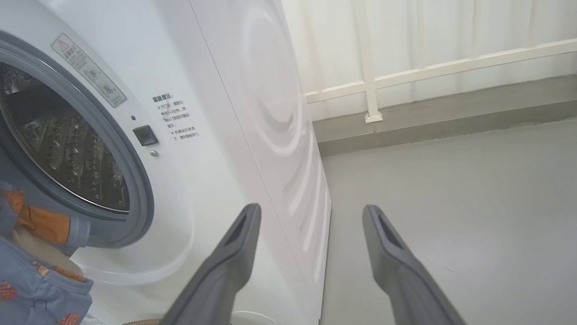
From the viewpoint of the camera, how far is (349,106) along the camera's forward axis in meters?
1.25

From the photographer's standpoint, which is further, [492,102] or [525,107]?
[492,102]

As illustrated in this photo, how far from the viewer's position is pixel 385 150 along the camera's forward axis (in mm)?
1056

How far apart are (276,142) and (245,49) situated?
0.14 metres

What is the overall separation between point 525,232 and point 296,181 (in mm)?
547

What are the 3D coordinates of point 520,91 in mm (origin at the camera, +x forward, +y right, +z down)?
(1012, 952, -296)

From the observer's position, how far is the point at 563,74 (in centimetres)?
101.8

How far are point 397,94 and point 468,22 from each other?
0.37m

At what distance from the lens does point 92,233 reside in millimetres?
441

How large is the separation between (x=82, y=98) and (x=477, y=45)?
1.22m

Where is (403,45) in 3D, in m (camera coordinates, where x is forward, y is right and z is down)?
(1.043, 0.457, -0.465)

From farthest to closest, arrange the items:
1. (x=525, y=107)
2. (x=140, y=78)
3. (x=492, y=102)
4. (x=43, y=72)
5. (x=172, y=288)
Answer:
(x=492, y=102)
(x=525, y=107)
(x=172, y=288)
(x=43, y=72)
(x=140, y=78)

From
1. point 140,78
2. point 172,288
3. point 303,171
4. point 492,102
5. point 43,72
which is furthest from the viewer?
point 492,102

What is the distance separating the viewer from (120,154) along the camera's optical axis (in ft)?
1.07

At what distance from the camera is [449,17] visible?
0.96 meters

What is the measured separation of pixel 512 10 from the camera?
0.89m

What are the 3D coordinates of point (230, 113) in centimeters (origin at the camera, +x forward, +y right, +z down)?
(29.8, -6.4, -5.3)

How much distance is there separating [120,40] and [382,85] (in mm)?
1041

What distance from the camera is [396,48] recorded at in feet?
3.47

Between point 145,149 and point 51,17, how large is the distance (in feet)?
0.48

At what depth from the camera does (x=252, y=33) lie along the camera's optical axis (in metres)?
0.40

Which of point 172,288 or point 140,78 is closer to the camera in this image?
point 140,78

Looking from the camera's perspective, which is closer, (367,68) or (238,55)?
(238,55)
